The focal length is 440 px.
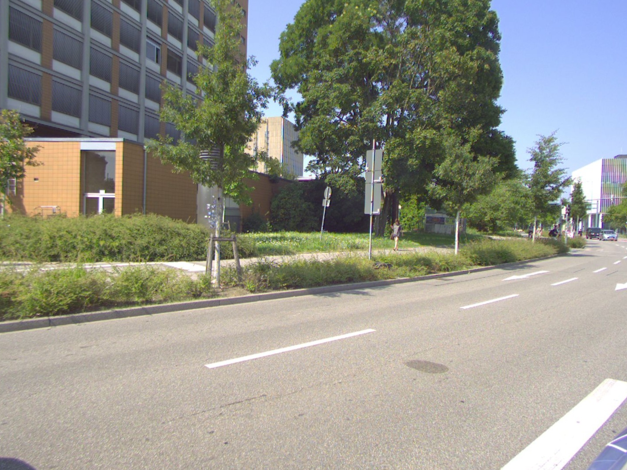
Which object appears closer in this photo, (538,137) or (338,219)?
(538,137)

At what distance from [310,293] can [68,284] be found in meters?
5.07

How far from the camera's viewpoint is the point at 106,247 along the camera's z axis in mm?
13207

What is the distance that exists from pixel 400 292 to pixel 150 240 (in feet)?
27.0

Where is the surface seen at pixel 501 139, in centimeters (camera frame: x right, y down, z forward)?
(1221, -604, 2988)

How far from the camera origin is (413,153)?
25655mm

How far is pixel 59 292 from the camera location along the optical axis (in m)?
6.51

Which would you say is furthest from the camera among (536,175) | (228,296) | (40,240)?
(536,175)

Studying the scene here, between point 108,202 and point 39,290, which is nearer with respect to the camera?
point 39,290

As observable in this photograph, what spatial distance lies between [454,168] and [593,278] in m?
5.79

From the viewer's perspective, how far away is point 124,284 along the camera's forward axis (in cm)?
744

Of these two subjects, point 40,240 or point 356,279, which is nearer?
point 356,279

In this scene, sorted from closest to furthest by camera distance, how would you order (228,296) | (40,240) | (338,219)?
(228,296), (40,240), (338,219)

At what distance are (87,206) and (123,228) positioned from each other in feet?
32.1

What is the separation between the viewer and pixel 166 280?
28.6ft

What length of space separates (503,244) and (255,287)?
15.6m

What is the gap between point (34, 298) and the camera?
6389 mm

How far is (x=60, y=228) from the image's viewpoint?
43.8 ft

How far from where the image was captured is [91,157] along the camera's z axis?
71.5ft

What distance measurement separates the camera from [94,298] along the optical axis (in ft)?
23.6

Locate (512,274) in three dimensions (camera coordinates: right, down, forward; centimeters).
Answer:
(664, 127, 1539)

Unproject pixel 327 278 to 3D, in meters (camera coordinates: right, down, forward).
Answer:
(0.33, 1.08, 11.34)

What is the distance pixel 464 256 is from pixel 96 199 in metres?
18.3
